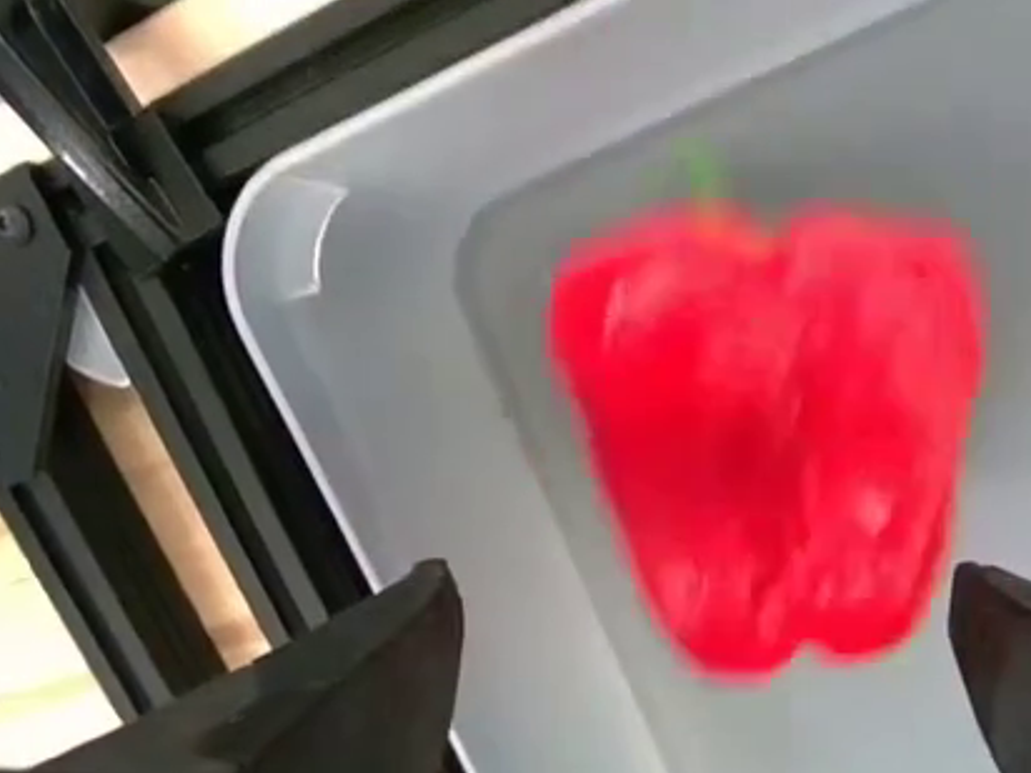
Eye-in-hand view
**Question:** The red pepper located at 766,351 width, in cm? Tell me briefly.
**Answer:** The red pepper located at 766,351 is roughly 5.6 centimeters across.

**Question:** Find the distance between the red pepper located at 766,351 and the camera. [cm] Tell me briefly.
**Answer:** The estimated depth of the red pepper located at 766,351 from the camera is 11.3 centimeters.

